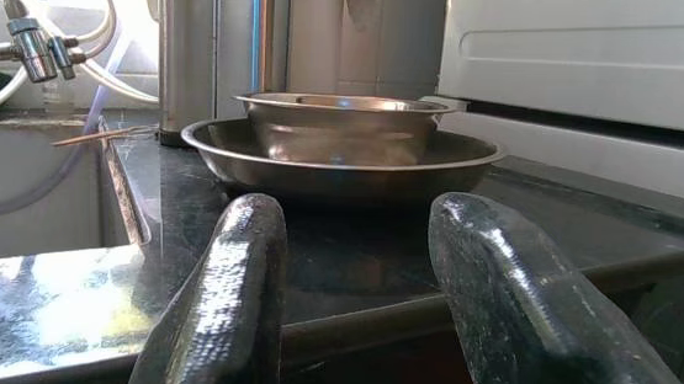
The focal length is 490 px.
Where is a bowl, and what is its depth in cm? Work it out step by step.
Pixel: (337, 129)
Opposite edges: (253, 126), (429, 134)
Size in pixels = sqrt((429 - 253)**2 + (134 - 126)**2) = 176 px
Actual size ~ 11.3 cm
Distance from the camera = focal length * actual size / size in pixels = 490 * 11.3 / 176 = 31.5 cm
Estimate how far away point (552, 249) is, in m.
0.071
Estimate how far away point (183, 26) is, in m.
0.405
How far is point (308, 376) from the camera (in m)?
0.166
